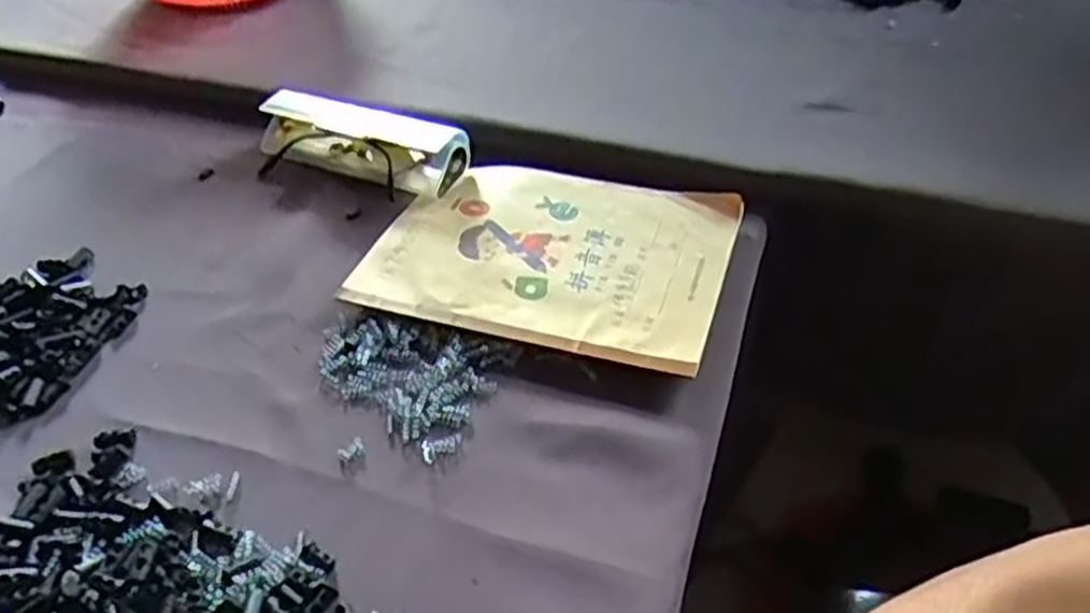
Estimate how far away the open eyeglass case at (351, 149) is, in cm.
55.4
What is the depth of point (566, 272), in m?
0.478
